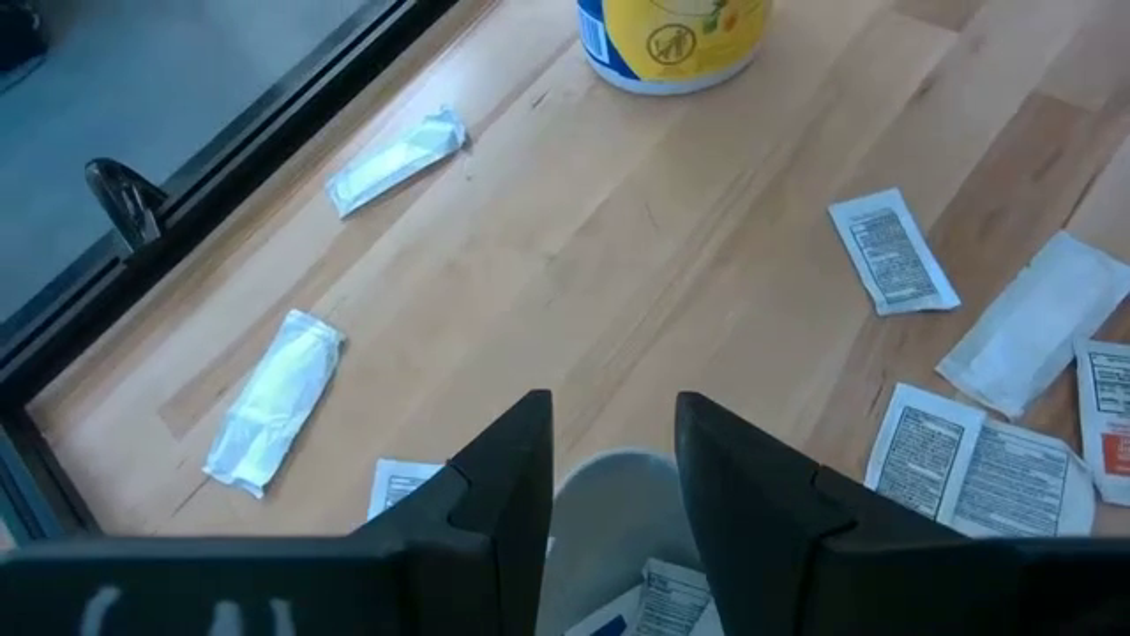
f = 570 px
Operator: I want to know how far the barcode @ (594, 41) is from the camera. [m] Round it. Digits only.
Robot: 0.31
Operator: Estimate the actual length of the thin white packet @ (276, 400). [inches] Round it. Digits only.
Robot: 3
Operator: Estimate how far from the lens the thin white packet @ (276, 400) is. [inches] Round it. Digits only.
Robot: 11
